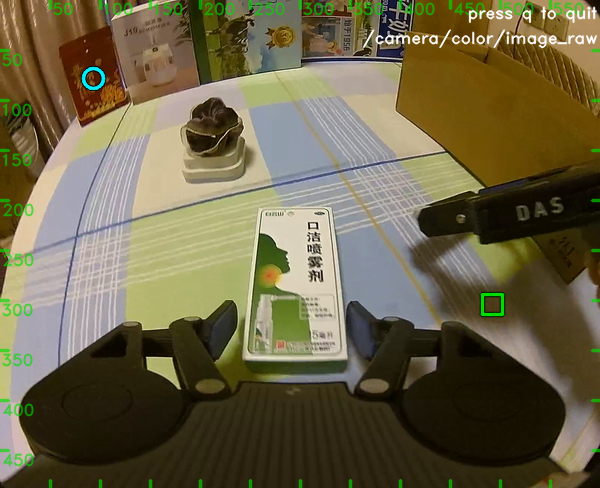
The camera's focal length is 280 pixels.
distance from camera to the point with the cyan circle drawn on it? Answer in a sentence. The range from the camera to the point with the cyan circle drawn on it is 33.8 centimetres.
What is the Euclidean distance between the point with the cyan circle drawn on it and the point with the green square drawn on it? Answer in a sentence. The real-world distance between the point with the cyan circle drawn on it and the point with the green square drawn on it is approximately 62.9 centimetres.
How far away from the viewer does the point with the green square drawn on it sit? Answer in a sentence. The point with the green square drawn on it appears at a camera distance of 17.7 centimetres.
